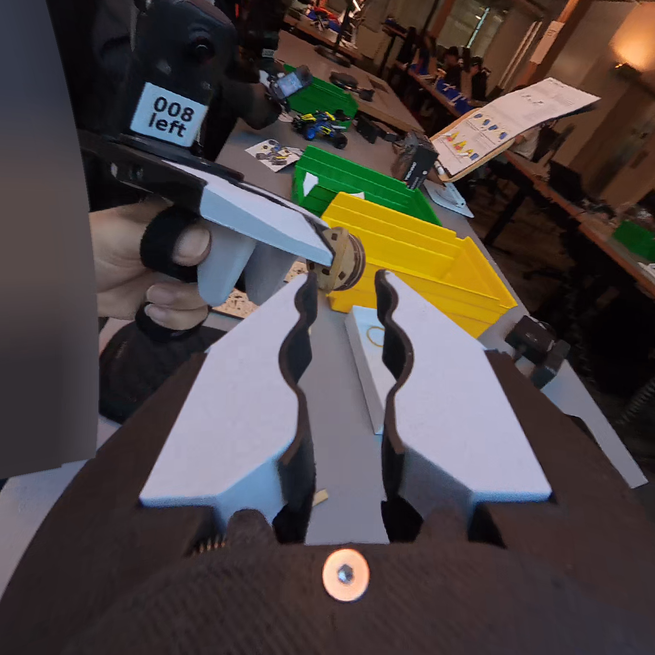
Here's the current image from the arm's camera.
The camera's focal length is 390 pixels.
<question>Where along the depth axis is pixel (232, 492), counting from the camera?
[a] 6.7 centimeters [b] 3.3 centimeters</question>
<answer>a</answer>
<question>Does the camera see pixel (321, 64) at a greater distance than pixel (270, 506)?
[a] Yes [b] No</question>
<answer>a</answer>
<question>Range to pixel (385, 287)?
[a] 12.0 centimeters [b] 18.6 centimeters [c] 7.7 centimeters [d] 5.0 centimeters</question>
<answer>a</answer>
